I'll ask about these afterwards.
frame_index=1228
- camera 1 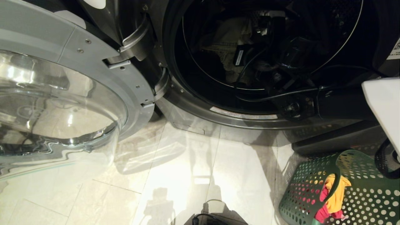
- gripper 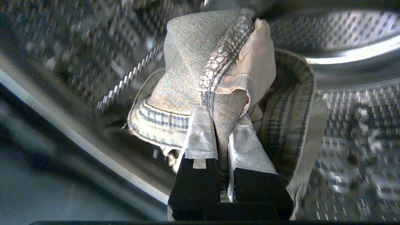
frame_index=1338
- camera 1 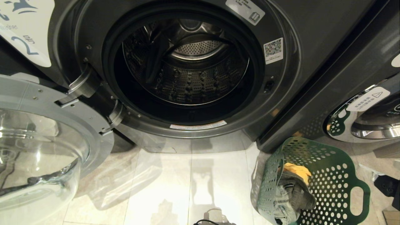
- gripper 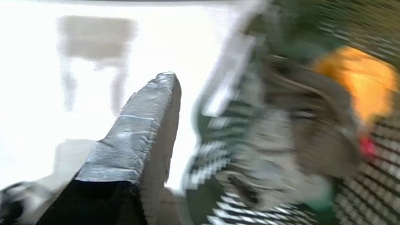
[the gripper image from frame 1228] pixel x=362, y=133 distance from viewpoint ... 328mm.
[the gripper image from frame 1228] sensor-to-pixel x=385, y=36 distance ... 392mm.
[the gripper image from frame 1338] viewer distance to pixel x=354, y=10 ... 536mm.
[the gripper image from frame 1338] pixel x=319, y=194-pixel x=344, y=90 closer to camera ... Pixel x=344, y=90.
